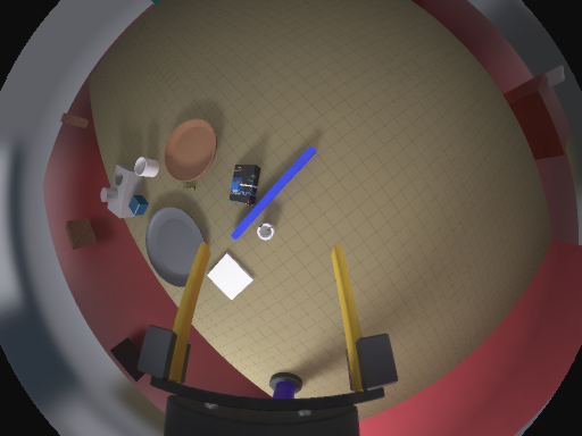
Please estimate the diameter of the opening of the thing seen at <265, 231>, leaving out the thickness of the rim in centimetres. approx. 2 cm
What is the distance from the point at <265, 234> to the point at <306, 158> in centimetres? approx. 16 cm
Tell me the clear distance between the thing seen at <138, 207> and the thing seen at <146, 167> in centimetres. approx. 6 cm
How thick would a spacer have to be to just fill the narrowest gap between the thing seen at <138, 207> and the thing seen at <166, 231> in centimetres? approx. 4 cm
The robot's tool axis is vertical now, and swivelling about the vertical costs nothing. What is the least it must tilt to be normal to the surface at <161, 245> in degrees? approx. 1 degree
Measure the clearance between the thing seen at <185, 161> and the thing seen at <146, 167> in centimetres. approx. 4 cm
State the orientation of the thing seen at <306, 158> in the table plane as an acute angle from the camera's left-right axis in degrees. approx. 47 degrees
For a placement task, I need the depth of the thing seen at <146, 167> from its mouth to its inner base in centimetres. approx. 4 cm
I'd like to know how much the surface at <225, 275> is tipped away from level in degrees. approx. 0 degrees
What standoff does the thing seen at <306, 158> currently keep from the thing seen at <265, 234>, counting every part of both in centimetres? approx. 2 cm
